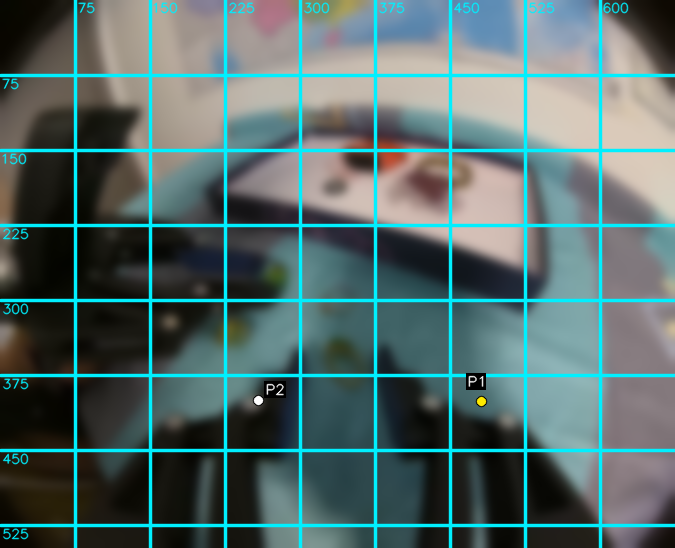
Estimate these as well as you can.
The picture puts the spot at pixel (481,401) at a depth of 10.3cm.
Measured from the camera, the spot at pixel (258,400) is 7.7cm away.
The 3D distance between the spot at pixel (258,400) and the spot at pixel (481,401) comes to 10.0cm.
